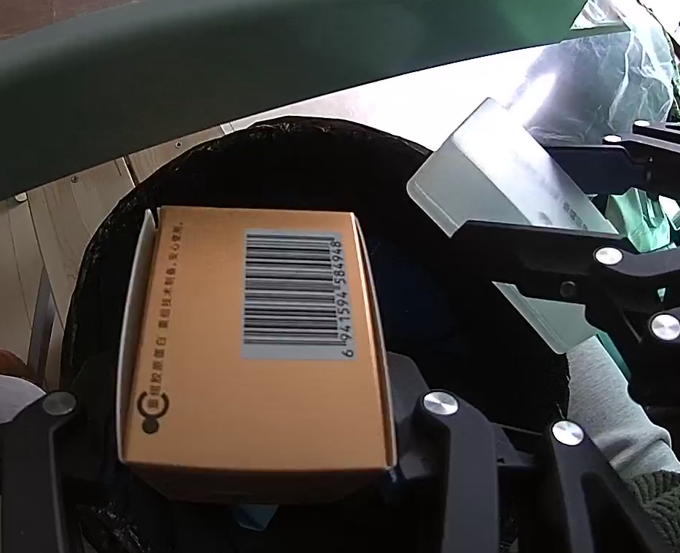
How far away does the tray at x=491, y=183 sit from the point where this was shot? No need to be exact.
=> 0.12 m
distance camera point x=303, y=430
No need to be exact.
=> 0.07 m
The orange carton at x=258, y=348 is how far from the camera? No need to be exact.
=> 0.08 m
